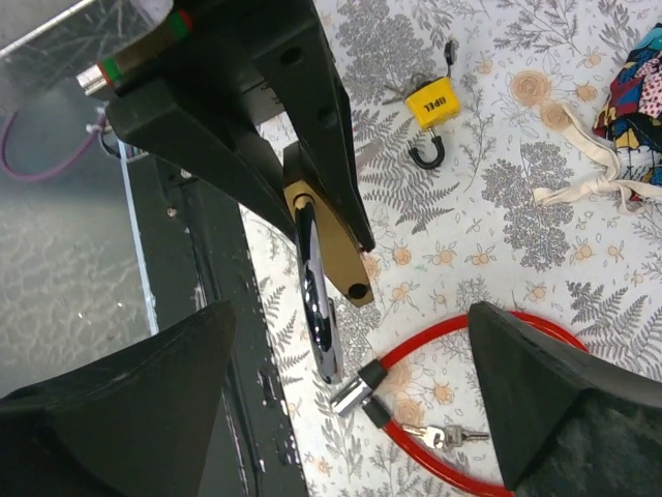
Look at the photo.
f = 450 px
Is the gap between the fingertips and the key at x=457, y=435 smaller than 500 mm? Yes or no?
Yes

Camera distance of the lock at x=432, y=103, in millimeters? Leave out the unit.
449

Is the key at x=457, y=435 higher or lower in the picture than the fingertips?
Lower

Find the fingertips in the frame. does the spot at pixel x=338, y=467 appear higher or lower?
Lower

